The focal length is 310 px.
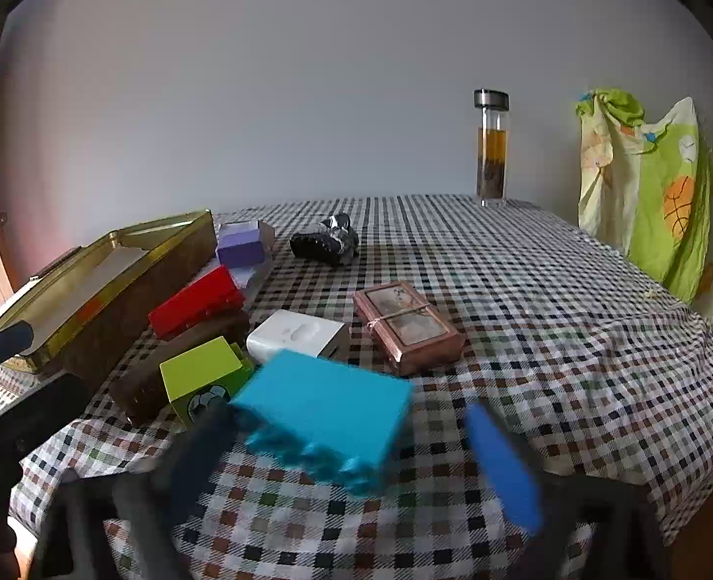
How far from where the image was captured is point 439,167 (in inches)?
20.97

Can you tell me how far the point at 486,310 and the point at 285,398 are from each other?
16.0 cm

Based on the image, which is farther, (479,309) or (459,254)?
(459,254)

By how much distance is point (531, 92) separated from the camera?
444 mm

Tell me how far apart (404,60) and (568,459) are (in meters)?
0.60

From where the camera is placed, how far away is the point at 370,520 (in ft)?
0.29

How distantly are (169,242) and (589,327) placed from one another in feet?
1.21

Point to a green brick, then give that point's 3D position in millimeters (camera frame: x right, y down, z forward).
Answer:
[202,371], at (-69, 36, 120)

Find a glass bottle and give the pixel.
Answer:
[492, 149]

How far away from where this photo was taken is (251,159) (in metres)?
0.52

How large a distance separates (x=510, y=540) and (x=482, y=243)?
1.002 ft

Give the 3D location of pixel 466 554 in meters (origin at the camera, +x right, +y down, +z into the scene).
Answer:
(0.039, 0.090, 0.070)

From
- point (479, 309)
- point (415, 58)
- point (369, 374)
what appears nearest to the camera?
point (369, 374)

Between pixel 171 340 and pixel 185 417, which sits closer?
pixel 185 417

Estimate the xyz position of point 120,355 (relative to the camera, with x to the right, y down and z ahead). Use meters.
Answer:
(-0.179, 0.046, 0.177)

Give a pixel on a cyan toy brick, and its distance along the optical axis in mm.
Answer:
[325,412], 93 mm

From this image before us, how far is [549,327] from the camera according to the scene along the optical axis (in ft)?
0.59

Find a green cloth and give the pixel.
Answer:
[653, 188]

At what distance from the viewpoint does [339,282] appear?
0.25m

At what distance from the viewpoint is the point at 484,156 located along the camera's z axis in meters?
0.47

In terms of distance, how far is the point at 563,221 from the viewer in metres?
0.44
